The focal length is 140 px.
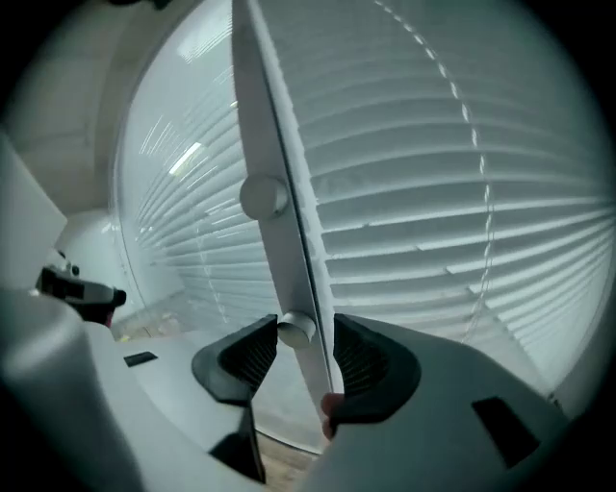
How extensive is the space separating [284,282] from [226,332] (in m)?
0.21

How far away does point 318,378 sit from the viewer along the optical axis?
12.9 cm

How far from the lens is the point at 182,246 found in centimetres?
21.2

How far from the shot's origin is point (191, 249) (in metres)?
0.20

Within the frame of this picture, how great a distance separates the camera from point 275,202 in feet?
0.28

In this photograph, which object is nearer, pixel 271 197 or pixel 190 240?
pixel 271 197

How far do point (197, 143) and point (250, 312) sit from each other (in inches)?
9.47

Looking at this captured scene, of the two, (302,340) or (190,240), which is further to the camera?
(190,240)

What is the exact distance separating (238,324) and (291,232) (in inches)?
7.39

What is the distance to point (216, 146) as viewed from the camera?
134mm

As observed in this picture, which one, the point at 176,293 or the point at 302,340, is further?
the point at 176,293

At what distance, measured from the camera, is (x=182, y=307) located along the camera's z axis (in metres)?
0.28

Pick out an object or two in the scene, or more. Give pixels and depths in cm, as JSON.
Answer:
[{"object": "knob", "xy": [294, 330], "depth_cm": 10.3}]

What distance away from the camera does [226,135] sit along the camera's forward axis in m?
0.12

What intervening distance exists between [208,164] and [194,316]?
32.1 centimetres

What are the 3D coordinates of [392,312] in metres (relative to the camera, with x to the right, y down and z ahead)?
(0.073, 0.059, 0.107)

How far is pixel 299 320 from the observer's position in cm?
10.7

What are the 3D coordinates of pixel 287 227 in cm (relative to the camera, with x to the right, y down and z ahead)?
(-1.4, -1.2, 10.0)
